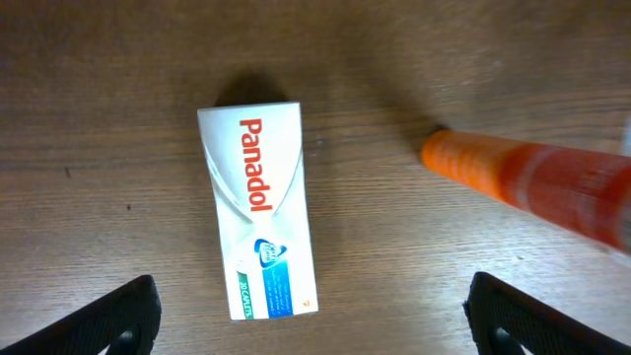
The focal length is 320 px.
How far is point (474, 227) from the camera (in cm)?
21.2
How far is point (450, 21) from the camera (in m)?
0.183
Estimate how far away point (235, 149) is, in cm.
15.8
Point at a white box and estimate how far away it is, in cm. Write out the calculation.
Position in the image: (252, 132)
Opposite edges: (248, 105), (268, 317)
Size in pixels = √((268 − 248)² + (317 − 105)²) = 213 px
Physical size ≈ 11.5 cm
Distance = focal length × physical size / size in pixels = 320 × 11.5 / 213 = 17.3 cm
